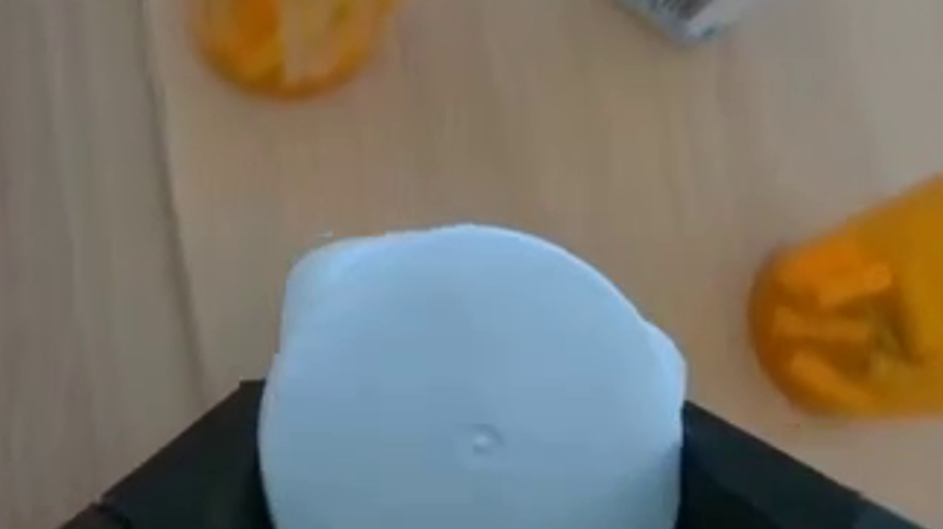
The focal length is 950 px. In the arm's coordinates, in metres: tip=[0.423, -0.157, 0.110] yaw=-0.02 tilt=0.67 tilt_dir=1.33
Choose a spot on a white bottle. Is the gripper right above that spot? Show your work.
White bottle: pixel (465, 489)
Where the gripper would land: (465, 410)
Offset right in the picture ≈ -0.006 m
Offset up in the picture ≈ -0.009 m
Picture right, in the arm's axes = (cos(yaw), sin(yaw)) = (cos(-0.02), sin(-0.02)) = (1.000, -0.020)
Picture up, in the arm's axes = (-sin(yaw), cos(yaw)) = (0.020, 1.000)
Move = offset right × picture right + offset up × picture up = -0.006 × (1.000, -0.020) + (-0.009) × (0.020, 1.000) = (-0.006, -0.009) m
New position = tip + move = (0.423, -0.157) + (-0.006, -0.009) = (0.417, -0.166) m
Length of the move = √((-0.006)² + (-0.009)²) = 0.011 m
Lined up (within 0.02 m)? 0.011 < 0.02, so yes
